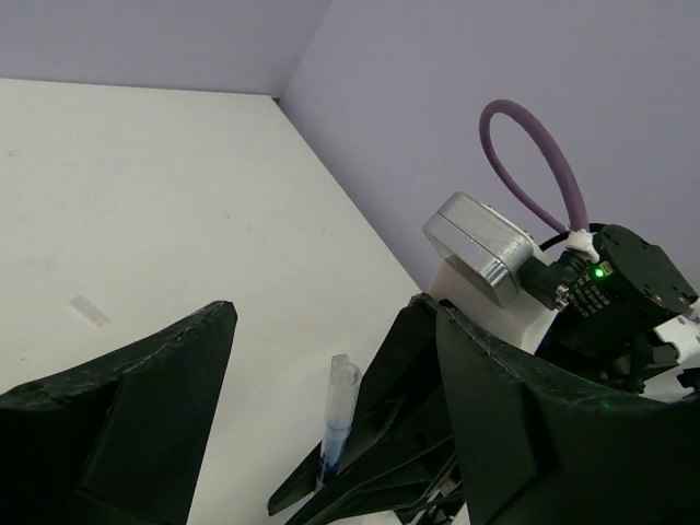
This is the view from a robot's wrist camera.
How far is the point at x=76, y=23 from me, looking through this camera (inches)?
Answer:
Approx. 23.5 in
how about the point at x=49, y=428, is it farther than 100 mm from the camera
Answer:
No
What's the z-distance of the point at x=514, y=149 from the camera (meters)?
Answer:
Approx. 0.695 m
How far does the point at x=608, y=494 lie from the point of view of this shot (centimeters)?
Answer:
Approx. 5.6 cm
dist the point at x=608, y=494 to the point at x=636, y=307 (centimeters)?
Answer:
Approx. 19.2 cm
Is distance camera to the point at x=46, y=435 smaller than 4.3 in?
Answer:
Yes
